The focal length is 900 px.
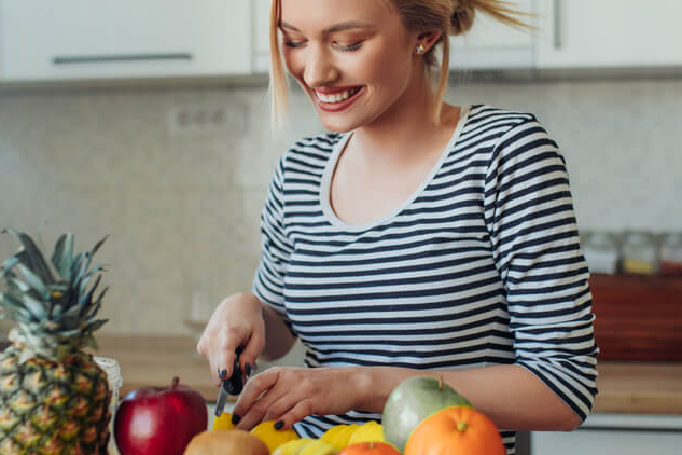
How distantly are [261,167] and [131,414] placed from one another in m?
1.91

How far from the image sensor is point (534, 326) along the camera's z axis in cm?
109

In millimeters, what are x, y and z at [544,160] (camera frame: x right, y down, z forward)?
(253, -83, 1132)

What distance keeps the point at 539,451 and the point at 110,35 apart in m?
1.52

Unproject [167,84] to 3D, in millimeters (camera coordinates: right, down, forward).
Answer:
(-516, -424, 2673)

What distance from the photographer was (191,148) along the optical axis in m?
2.73

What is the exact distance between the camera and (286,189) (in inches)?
54.0

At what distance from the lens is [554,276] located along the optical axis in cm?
109

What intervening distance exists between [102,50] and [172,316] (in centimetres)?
83

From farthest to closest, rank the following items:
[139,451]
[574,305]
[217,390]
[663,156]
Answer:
1. [663,156]
2. [217,390]
3. [574,305]
4. [139,451]

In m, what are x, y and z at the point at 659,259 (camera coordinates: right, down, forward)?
(0.86, 0.09, 2.46)

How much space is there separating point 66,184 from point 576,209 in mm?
1524

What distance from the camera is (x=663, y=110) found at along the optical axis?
8.30 feet

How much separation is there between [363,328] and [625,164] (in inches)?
60.9

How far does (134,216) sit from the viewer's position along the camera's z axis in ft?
9.01

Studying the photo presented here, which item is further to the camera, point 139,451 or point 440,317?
point 440,317

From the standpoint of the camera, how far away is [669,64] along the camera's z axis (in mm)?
2250

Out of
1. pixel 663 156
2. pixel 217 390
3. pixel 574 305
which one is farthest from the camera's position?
pixel 663 156

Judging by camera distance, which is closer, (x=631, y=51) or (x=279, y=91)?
(x=279, y=91)

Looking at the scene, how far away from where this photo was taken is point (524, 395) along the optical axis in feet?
3.45

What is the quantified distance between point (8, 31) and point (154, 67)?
0.43 m

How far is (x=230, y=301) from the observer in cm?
121

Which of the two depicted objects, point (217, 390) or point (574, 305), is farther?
point (217, 390)
